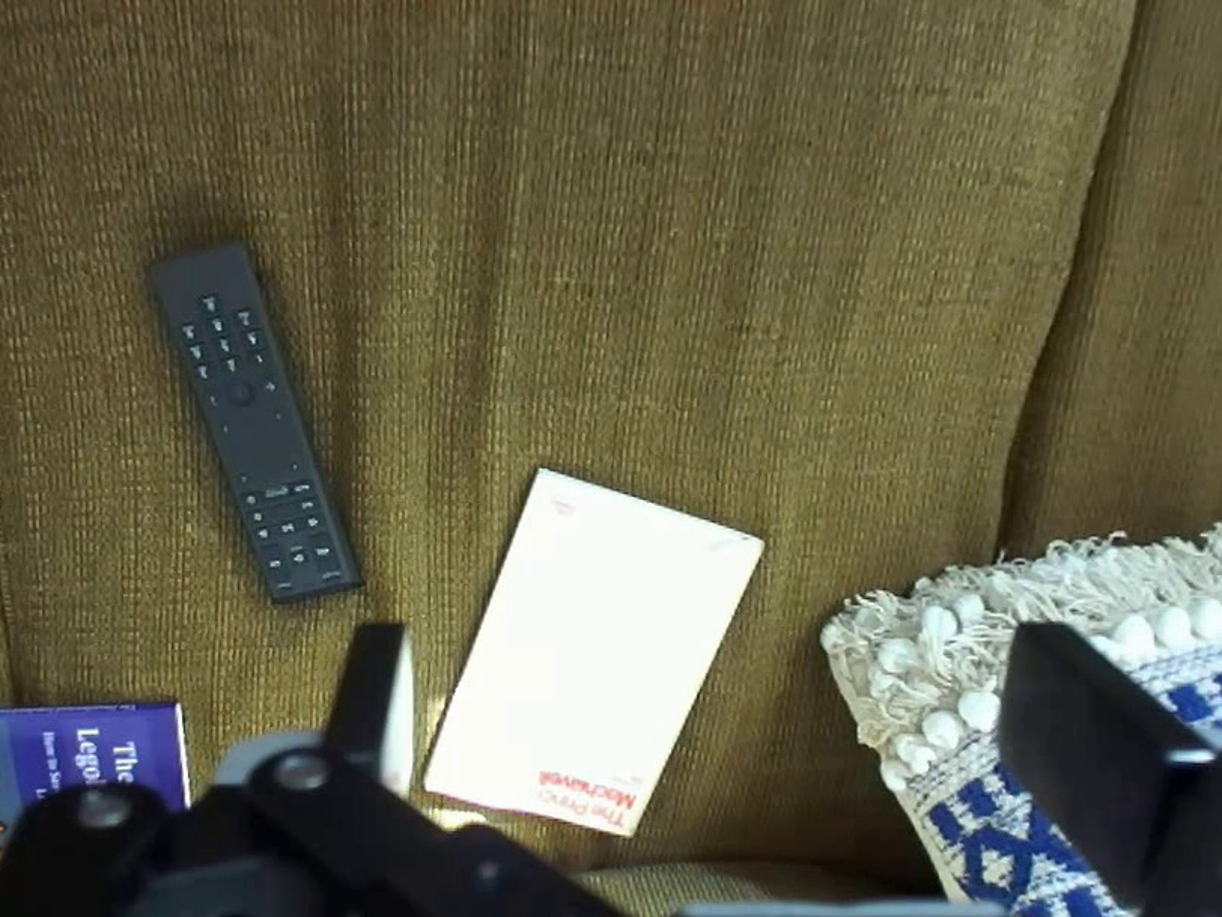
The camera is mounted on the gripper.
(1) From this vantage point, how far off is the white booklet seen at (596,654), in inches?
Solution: 23.1 in
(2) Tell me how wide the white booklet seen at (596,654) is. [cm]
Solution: 12.6 cm
